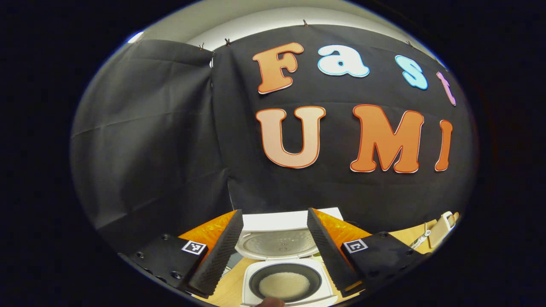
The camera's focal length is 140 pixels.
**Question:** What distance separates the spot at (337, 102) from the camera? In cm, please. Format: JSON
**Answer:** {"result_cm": 49.0}

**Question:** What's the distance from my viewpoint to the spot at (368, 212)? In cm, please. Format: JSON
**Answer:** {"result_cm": 50.8}

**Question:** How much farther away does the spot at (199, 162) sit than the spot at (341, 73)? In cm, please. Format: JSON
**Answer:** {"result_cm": 22.2}

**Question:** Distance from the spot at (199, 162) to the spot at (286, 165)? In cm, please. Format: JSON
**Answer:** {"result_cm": 47.0}

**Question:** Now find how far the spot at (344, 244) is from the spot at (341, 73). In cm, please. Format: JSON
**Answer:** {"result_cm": 65.8}

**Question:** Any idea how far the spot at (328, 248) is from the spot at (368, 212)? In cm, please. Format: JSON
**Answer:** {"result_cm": 66.9}

